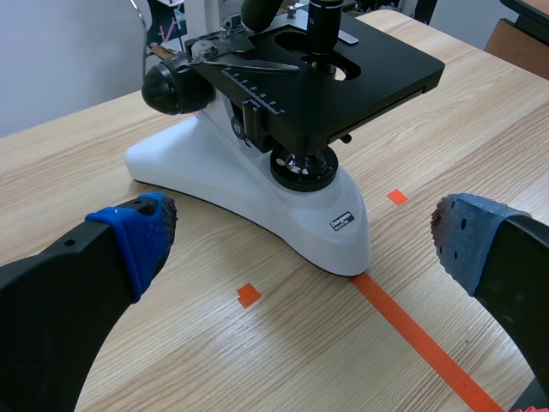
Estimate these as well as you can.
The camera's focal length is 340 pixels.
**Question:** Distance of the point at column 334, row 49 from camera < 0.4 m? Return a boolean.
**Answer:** true

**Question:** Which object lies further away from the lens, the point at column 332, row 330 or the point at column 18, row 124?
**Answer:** point at column 18, row 124

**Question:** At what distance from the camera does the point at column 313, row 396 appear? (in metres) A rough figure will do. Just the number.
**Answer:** 0.27

